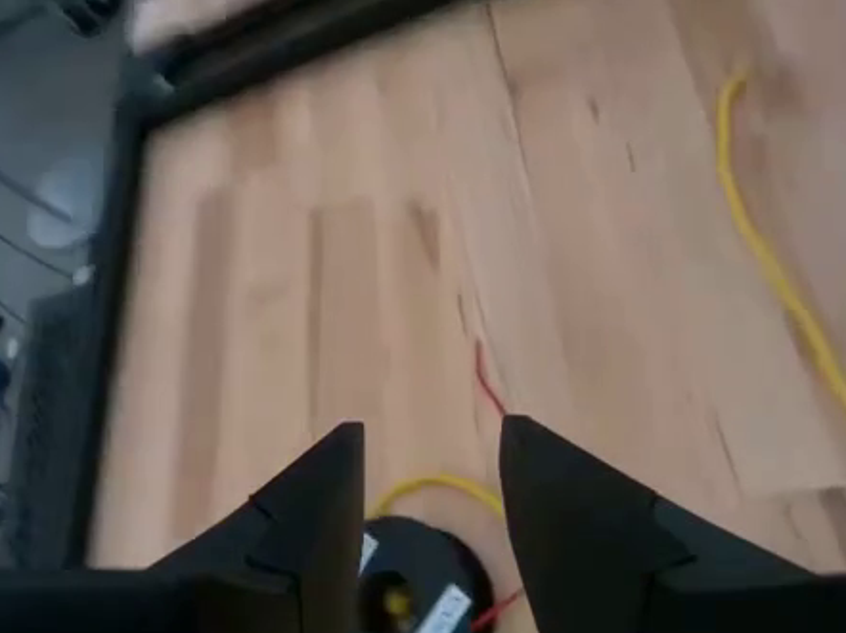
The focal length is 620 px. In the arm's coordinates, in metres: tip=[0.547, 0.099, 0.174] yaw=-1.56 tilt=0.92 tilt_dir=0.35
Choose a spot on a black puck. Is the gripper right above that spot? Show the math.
Black puck: at (408, 591)
Going straight down, the gripper lands at: (585, 572)
Offset right in the image ~ -0.056 m
Offset up in the image ~ -0.008 m
Image right, in the arm's axes = (cos(yaw), sin(yaw)) = (cos(-1.56), sin(-1.56)) = (0.011, -1.000)
Image up, in the arm's axes = (-sin(yaw), cos(yaw)) = (1.000, 0.011)
Move = offset right * image right + offset up * image up = -0.056 * (0.011, -1.000) + (-0.008) * (1.000, 0.011) = (-0.009, 0.056) m
New position = tip + move = (0.547, 0.099) + (-0.009, 0.056) = (0.538, 0.155) m
Length of the move = sqrt((-0.009)**2 + 0.056**2) = 0.057 m
Lined up (within 0.02 m)? 0.057 >= 0.02, so no
